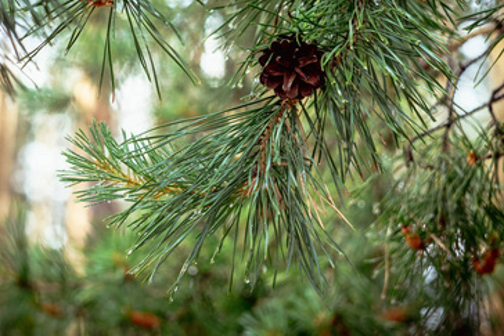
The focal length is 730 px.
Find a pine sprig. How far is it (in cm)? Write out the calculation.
Pixel: (215, 185)
Edges: (68, 161), (334, 205)
Apparent span = sqrt((334 - 68)^2 + (205 - 161)^2) = 270 px
Physical span ≈ 18.3 cm
Depth = focal length * physical span / apparent span = 730 * 18.3 / 270 = 49.5 cm
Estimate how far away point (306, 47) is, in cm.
47.7
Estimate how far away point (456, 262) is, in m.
0.70
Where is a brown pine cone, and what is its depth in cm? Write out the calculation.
Pixel: (291, 68)
Edges: (266, 49), (319, 87)
Apparent span = sqrt((319 - 266)^2 + (87 - 49)^2) = 65 px
Physical span ≈ 4.3 cm
Depth = focal length * physical span / apparent span = 730 * 4.3 / 65 = 48.3 cm
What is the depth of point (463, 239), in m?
0.70
